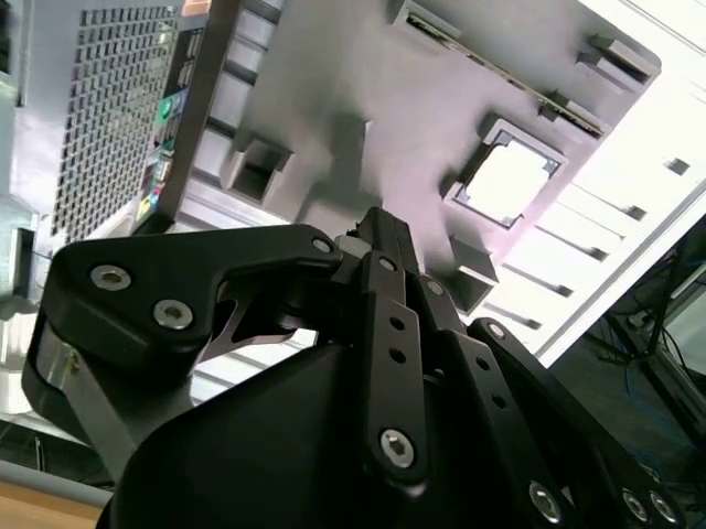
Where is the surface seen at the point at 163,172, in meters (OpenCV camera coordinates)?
(-0.124, -0.060, 0.289)

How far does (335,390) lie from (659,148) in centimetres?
31.8

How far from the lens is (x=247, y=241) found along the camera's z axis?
100 mm

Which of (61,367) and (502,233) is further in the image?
(502,233)

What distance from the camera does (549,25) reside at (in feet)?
0.83

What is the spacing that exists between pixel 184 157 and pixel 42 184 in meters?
0.14

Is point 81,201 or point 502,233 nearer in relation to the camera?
point 81,201

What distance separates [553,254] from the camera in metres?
0.34

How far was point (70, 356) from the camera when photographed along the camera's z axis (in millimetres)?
72

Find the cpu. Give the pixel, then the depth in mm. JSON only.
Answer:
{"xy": [509, 180], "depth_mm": 287}

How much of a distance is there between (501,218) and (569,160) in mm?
59

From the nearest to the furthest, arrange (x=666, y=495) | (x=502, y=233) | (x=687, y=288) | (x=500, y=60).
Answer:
(x=666, y=495), (x=500, y=60), (x=502, y=233), (x=687, y=288)

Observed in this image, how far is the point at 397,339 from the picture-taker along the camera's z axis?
8.8cm

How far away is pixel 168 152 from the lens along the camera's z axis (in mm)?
280

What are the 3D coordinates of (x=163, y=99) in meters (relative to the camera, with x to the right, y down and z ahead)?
(-0.103, -0.090, 0.239)

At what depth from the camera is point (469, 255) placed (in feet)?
1.04

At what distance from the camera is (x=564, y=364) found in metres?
1.53
